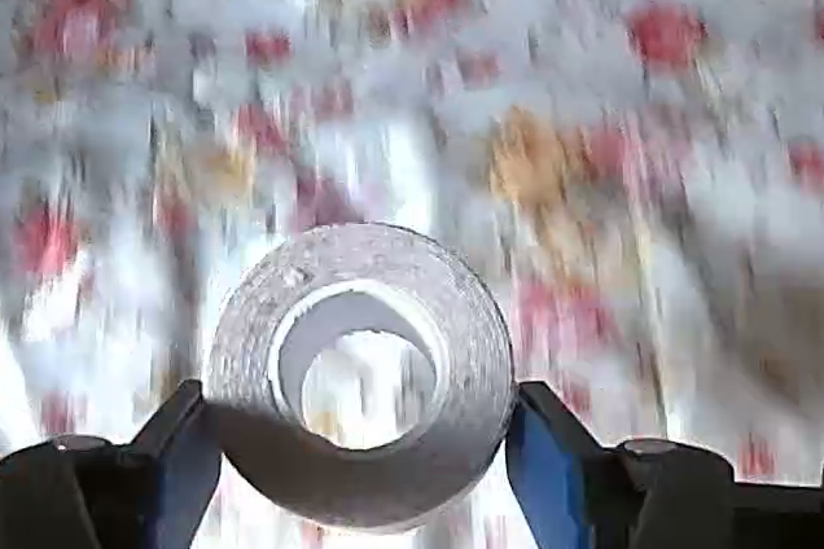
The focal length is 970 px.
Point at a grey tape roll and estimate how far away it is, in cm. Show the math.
Position in the image: (340, 281)
Edge pixels: (313, 518), (409, 232)
Apparent size = √((409 − 313)² + (518 − 232)²) = 302 px
True size ≈ 4.0 cm
Distance = focal length × true size / apparent size = 970 × 4.0 / 302 = 12.8 cm
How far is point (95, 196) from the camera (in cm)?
26.8
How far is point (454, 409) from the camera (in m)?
0.123
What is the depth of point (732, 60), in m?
0.257
